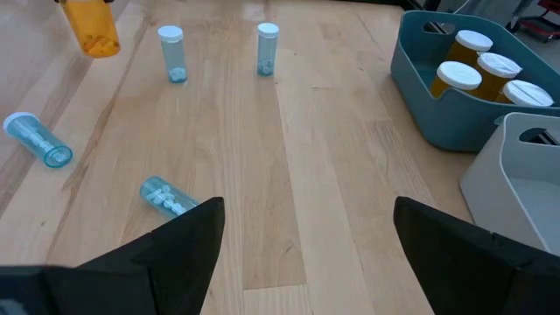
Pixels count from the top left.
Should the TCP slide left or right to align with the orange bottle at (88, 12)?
left
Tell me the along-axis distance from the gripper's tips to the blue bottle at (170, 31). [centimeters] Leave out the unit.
24.6
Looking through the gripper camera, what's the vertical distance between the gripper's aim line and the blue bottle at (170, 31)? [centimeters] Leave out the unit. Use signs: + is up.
7.8
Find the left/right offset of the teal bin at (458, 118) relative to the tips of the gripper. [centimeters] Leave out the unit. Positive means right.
16.6
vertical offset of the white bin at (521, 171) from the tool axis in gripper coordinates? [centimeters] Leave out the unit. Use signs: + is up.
-5.9
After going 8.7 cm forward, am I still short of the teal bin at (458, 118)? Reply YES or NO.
YES.
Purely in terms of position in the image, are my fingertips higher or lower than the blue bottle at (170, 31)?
Lower.
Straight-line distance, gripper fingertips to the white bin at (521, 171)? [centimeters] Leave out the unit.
30.3
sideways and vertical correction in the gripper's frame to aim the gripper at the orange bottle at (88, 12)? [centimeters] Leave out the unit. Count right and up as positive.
-19.8, 9.3
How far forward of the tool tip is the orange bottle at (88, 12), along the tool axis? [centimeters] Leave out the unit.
21.0
